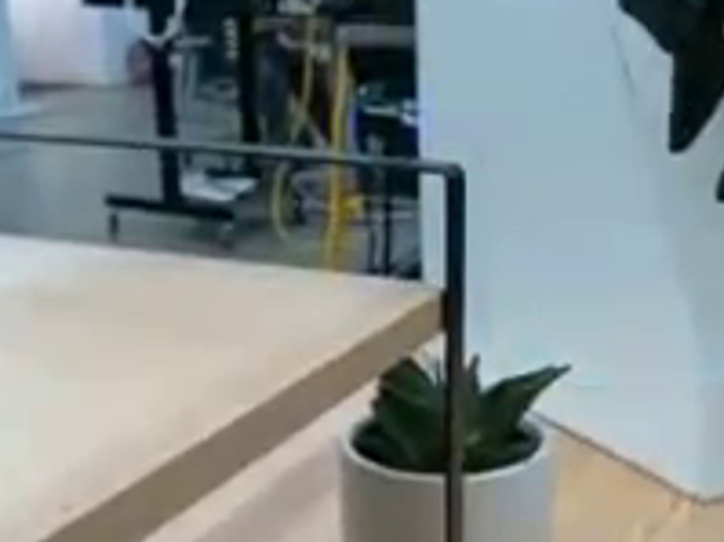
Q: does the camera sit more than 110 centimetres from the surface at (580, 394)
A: no
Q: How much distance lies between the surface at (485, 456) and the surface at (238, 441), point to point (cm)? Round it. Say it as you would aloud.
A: seventeen centimetres
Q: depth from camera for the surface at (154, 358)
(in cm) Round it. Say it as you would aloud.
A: twenty-nine centimetres
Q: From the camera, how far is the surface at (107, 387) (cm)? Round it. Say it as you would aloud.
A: twenty-seven centimetres
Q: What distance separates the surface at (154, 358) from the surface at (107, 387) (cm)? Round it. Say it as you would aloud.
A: two centimetres
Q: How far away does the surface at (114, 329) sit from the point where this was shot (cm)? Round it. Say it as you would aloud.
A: thirty-one centimetres
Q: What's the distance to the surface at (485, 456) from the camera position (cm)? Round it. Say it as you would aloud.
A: forty centimetres
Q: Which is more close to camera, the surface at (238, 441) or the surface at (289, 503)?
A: the surface at (238, 441)
